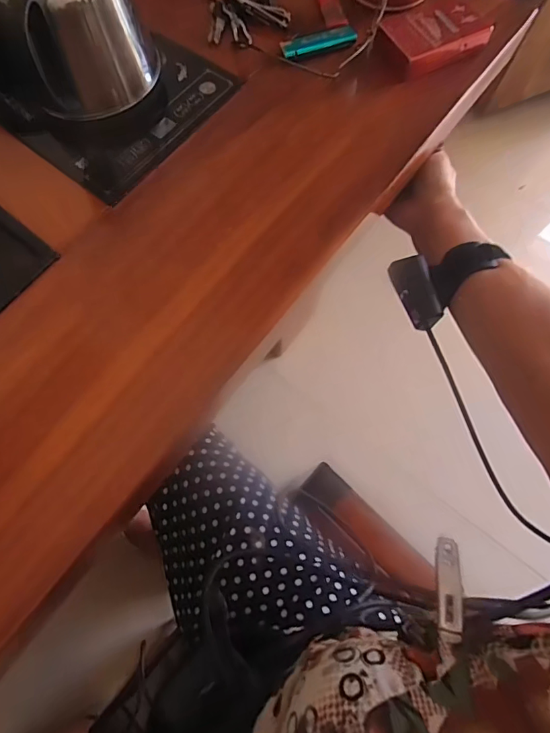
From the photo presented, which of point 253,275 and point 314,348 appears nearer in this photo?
point 253,275

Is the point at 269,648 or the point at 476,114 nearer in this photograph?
the point at 269,648

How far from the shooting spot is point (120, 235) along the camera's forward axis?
0.357 meters

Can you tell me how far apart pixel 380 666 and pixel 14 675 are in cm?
76.7

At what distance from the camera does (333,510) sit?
0.567 metres

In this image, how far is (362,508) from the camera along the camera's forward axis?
56.7 cm

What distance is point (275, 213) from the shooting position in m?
0.370

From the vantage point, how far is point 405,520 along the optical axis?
2.908 feet

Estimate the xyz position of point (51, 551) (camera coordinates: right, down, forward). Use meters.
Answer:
(-0.146, 0.118, 0.294)

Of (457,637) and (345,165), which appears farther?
(345,165)

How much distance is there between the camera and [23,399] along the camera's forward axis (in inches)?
12.30

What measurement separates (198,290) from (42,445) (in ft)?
0.524

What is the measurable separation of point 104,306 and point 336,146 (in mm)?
249

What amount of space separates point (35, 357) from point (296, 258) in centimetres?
21.8

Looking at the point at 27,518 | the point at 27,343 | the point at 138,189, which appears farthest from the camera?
the point at 138,189

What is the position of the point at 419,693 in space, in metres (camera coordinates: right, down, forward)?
(0.066, 0.151, 0.242)

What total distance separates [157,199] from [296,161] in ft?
0.423

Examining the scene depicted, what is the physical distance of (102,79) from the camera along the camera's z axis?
367mm

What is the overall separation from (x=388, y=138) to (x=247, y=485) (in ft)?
1.272

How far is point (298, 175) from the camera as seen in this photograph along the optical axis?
380 mm

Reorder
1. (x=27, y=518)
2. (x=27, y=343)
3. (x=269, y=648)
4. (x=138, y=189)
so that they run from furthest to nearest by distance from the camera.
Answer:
(x=269, y=648)
(x=138, y=189)
(x=27, y=343)
(x=27, y=518)

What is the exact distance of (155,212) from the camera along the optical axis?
0.362 metres

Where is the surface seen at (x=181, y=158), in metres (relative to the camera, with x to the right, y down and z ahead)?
(-0.083, -0.187, 0.372)
